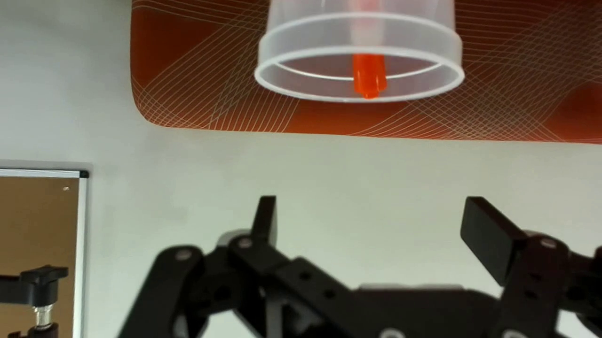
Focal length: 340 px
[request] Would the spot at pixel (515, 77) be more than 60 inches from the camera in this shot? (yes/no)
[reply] No
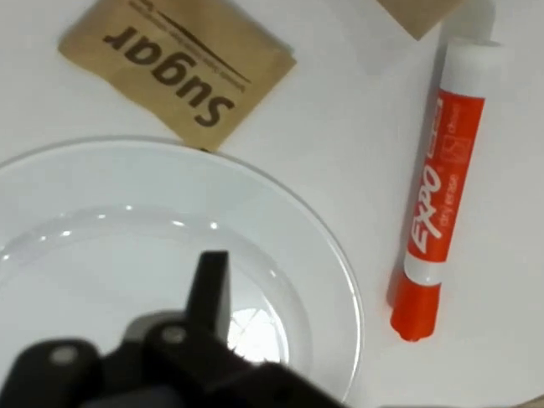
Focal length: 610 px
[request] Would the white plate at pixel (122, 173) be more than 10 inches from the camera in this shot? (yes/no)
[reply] No
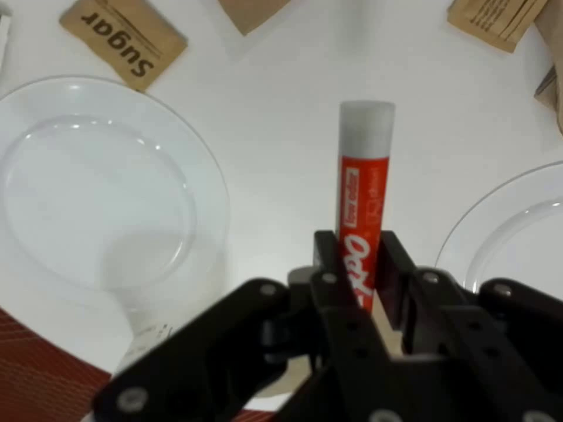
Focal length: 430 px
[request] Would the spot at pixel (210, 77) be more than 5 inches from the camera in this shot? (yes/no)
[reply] Yes
